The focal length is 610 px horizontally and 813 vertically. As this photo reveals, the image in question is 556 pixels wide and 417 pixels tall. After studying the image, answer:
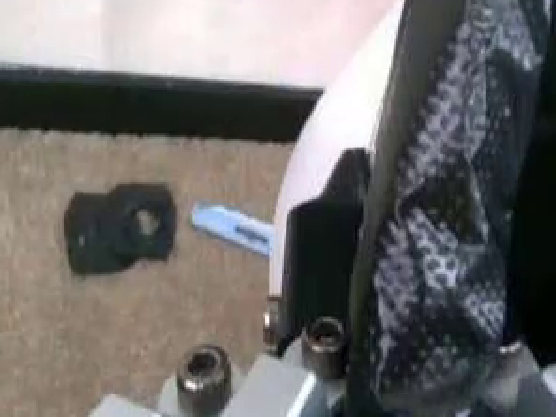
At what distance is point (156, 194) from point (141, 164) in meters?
0.027

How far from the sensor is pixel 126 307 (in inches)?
19.18

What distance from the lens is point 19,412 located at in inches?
16.87

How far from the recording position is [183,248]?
52.6 centimetres

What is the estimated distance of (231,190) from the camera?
22.43 inches

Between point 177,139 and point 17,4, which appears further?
point 177,139

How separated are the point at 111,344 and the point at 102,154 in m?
0.139

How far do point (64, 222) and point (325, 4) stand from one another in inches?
10.24

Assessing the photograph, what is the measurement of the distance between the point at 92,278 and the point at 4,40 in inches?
6.10

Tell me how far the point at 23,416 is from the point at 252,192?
241mm

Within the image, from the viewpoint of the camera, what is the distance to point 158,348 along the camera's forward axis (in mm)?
479

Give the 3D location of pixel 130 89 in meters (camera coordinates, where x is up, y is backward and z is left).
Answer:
(0.078, -0.535, 0.126)

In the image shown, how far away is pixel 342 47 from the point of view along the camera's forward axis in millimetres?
565

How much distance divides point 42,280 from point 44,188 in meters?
0.066

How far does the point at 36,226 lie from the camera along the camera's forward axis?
497 millimetres

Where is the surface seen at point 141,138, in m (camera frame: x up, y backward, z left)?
(0.049, -0.566, 0.123)

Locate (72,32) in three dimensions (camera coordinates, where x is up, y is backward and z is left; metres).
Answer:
(0.106, -0.494, 0.163)

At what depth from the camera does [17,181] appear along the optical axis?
0.511 meters

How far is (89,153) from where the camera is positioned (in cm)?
54.2

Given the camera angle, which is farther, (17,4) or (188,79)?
(188,79)
